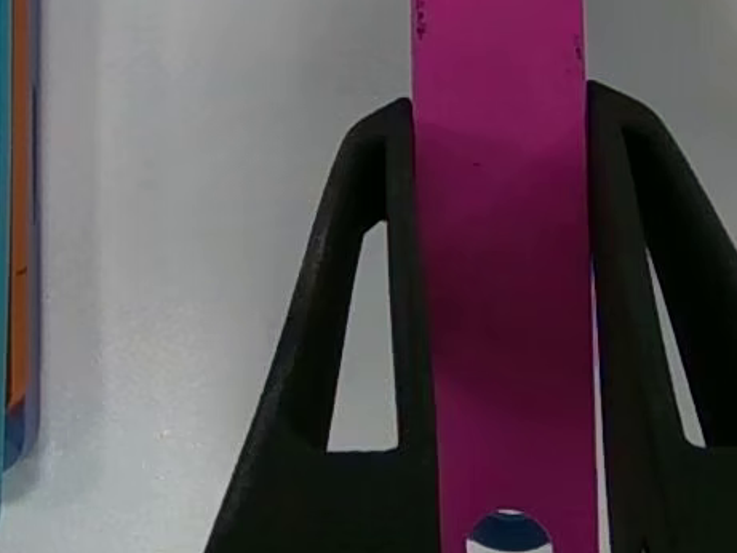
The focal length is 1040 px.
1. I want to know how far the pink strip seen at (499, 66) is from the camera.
Roughly 0.118 meters
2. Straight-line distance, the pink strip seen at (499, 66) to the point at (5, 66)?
Roughly 0.068 meters
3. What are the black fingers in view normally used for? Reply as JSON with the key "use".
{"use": "gripping and holding objects"}
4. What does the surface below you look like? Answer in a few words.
A plain, smooth light grey surface
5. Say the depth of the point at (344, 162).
Roughly 0.119 meters
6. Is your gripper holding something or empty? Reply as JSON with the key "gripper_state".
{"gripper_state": "holding something"}
